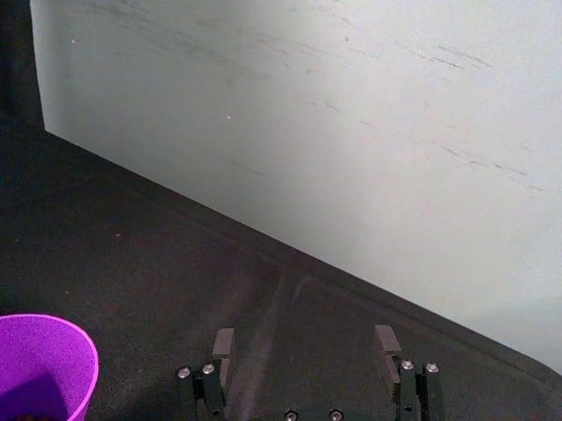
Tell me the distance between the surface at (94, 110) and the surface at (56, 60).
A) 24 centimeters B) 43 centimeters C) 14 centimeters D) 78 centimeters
C) 14 centimeters
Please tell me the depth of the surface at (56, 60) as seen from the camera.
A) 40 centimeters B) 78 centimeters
B) 78 centimeters
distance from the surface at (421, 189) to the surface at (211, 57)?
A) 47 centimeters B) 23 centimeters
A) 47 centimeters
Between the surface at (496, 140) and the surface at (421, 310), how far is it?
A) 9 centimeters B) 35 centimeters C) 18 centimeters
B) 35 centimeters
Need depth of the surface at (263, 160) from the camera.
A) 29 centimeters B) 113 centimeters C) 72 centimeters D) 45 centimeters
C) 72 centimeters
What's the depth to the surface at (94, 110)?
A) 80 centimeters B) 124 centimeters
A) 80 centimeters
